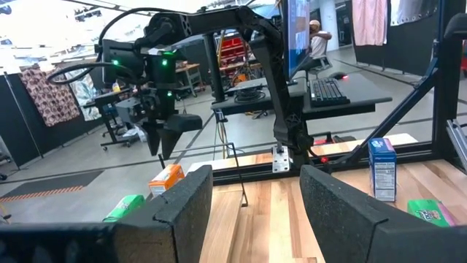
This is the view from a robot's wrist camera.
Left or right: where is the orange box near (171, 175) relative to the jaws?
I'd say left.
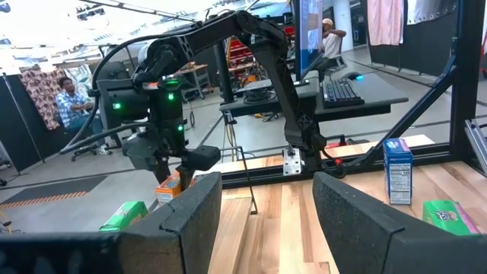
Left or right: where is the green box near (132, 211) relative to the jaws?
I'd say left.
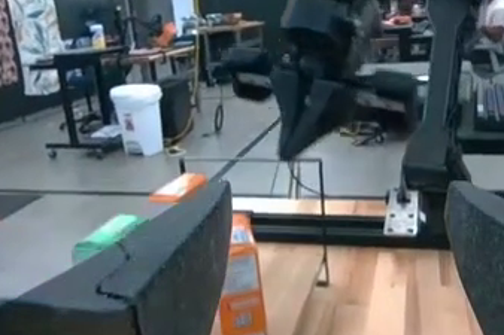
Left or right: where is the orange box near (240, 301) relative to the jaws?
I'd say left.
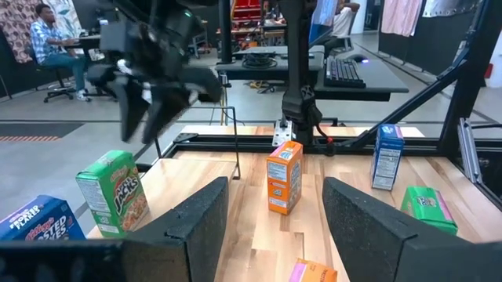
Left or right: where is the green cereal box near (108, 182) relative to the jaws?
I'd say left.
